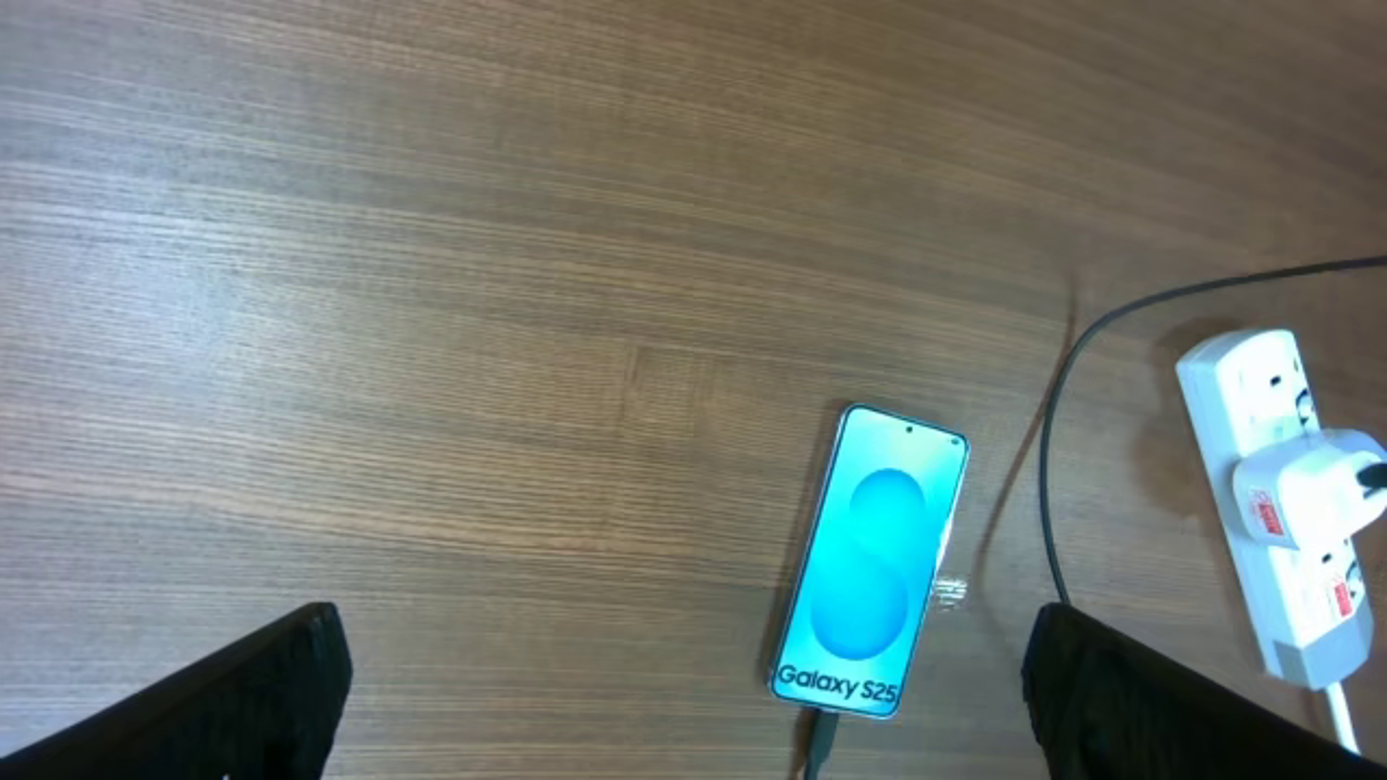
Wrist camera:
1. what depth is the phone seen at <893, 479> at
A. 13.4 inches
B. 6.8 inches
A. 13.4 inches
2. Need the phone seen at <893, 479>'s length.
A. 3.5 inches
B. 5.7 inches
B. 5.7 inches
